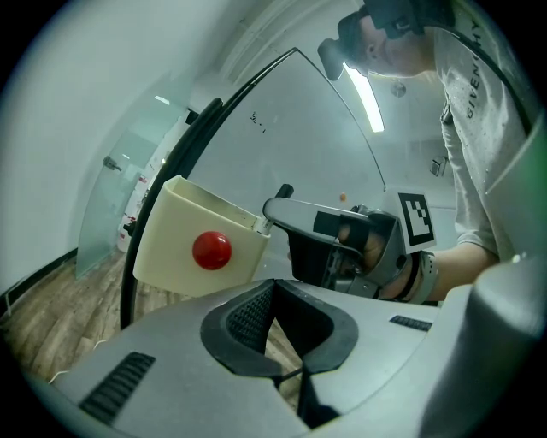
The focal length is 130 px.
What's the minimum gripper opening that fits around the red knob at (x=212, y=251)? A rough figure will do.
0.03 metres
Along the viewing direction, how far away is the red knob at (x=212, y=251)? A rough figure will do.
0.09 metres
